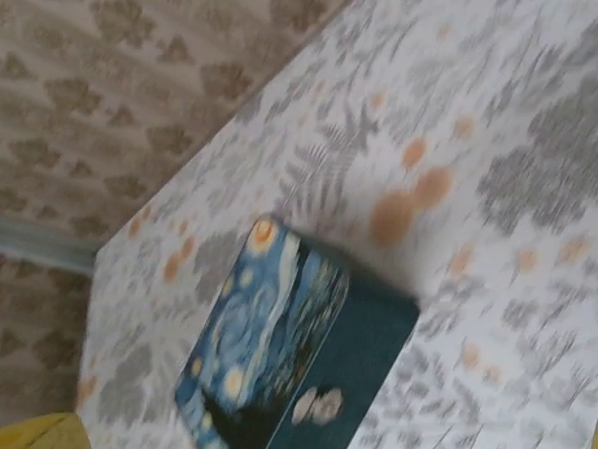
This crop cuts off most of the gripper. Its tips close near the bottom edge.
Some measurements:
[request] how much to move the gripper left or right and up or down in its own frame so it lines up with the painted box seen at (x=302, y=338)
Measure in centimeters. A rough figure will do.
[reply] 2 centimetres to the left and 12 centimetres down
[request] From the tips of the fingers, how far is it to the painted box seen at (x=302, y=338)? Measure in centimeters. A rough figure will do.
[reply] about 23 centimetres
